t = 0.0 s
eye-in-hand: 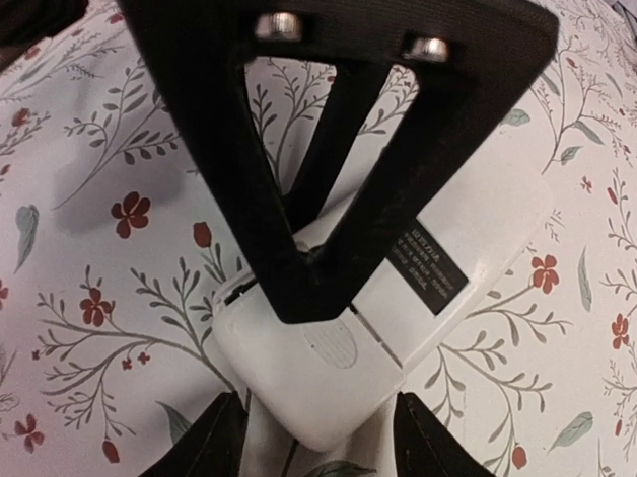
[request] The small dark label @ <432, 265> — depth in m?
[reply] 0.101m
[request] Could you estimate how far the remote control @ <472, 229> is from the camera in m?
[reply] 0.107m
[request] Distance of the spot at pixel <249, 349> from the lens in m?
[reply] 0.088m
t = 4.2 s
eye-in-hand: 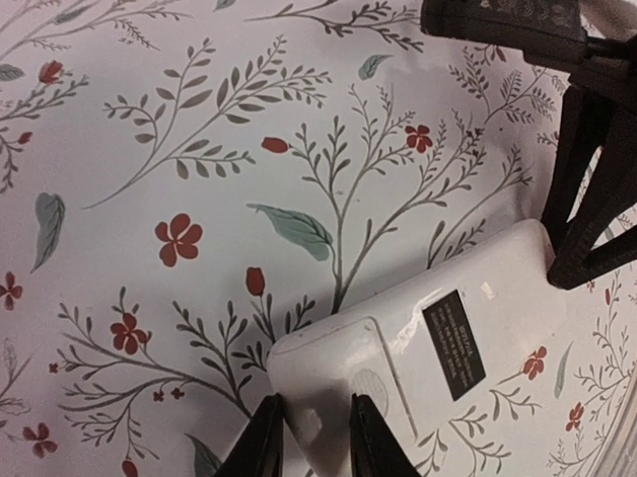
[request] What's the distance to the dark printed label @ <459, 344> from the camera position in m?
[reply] 0.110m
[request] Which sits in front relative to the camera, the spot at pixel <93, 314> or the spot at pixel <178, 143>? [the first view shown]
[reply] The spot at pixel <93, 314>
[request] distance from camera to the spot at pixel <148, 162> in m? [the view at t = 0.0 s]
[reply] 0.120m
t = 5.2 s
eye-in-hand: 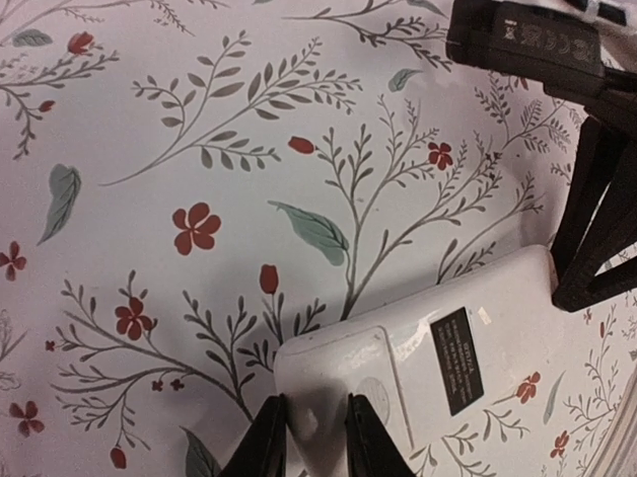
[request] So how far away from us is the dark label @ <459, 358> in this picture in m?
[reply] 0.109m
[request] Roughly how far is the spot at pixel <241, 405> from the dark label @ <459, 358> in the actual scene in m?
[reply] 0.076m
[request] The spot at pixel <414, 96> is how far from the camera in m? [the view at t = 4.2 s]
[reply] 0.144m
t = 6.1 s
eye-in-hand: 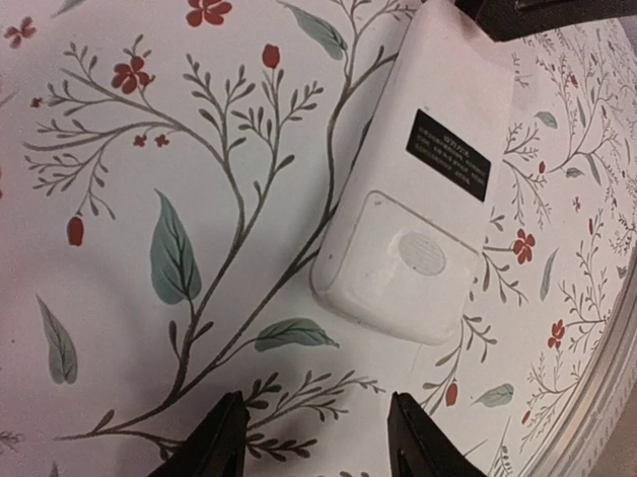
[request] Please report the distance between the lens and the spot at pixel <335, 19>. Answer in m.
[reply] 0.115m
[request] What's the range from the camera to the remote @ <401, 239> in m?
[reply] 0.099m
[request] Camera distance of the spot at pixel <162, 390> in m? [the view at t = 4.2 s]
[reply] 0.098m
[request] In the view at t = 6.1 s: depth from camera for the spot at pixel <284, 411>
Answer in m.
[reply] 0.102m
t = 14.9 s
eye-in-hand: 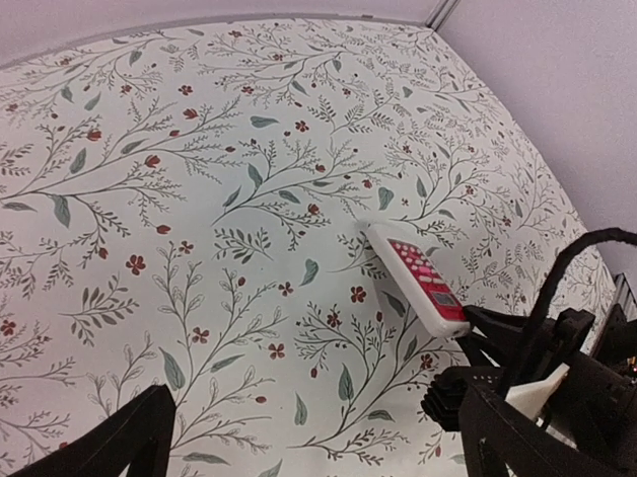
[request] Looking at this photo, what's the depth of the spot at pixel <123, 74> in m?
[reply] 0.331m
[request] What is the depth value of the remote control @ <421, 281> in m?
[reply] 0.282m
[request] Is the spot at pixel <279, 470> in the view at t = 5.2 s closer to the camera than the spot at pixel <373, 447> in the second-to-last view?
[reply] Yes
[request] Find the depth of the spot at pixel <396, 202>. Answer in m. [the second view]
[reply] 0.132m
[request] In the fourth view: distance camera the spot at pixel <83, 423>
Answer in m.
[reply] 0.078m
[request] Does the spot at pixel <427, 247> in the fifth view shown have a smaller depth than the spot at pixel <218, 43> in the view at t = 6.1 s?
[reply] No
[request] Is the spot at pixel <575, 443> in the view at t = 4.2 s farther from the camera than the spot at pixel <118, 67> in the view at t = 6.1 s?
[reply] Yes
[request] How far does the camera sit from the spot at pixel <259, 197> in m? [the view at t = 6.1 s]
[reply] 0.102m
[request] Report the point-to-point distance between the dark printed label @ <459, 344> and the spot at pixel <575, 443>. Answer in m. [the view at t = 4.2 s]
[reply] 0.144m
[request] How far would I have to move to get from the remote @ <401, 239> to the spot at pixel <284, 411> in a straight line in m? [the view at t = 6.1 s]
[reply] 0.066m
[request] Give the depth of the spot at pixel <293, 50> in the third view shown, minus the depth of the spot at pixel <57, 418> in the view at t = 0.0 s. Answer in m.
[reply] 0.043m
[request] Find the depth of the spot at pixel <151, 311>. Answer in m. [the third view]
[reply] 0.099m
